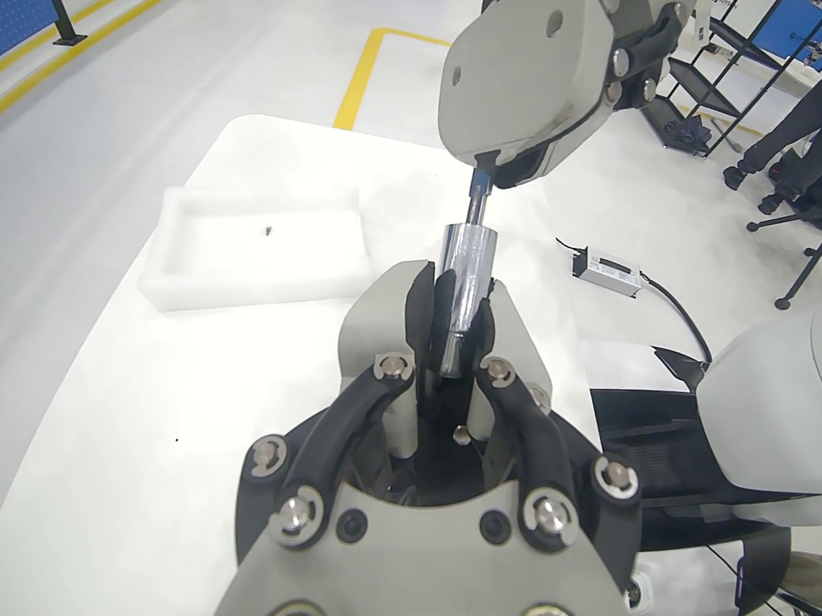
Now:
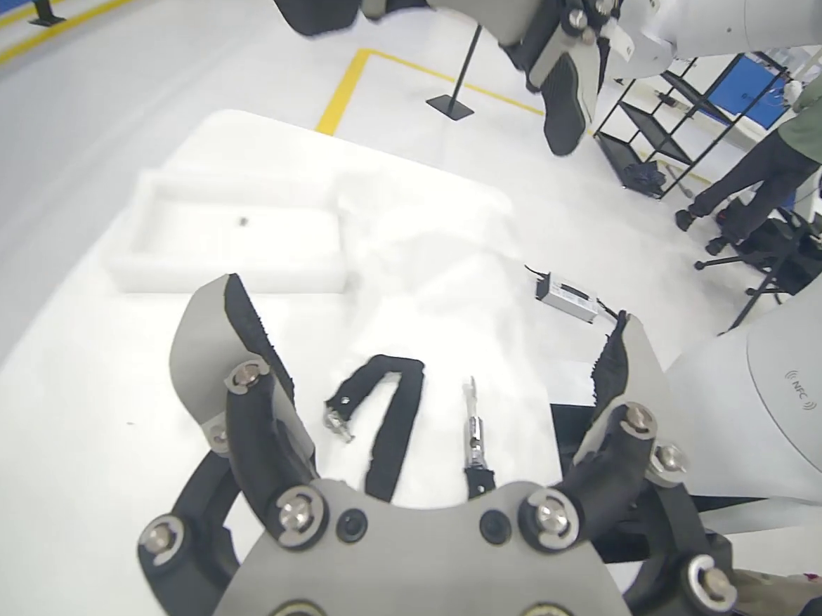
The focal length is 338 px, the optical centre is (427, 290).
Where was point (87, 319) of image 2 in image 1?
[129, 340]
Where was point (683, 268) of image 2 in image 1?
[735, 231]
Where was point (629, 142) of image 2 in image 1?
[669, 96]
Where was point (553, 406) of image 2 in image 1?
[594, 391]
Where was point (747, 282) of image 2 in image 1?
[806, 242]
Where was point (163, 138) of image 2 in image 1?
[191, 145]
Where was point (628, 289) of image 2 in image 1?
[674, 258]
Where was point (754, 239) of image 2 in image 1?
[812, 194]
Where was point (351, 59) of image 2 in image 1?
[366, 41]
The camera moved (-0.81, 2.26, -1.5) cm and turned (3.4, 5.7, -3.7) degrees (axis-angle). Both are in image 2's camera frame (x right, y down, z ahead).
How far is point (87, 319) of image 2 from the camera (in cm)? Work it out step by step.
In image 1: (129, 340)
Lens distortion: too large to triangulate
Estimated depth: about 33.1 cm
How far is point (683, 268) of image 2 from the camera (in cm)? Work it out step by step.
In image 1: (735, 231)
Lens distortion: too large to triangulate
Estimated depth: about 208.6 cm
